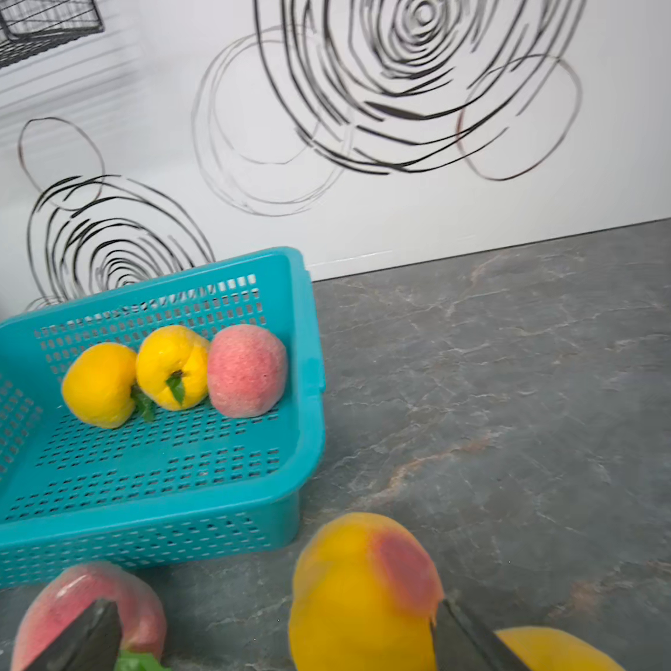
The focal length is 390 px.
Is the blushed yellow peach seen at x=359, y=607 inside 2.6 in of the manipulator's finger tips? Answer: no
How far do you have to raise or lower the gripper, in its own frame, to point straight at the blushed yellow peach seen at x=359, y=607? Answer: down by 3.0 in
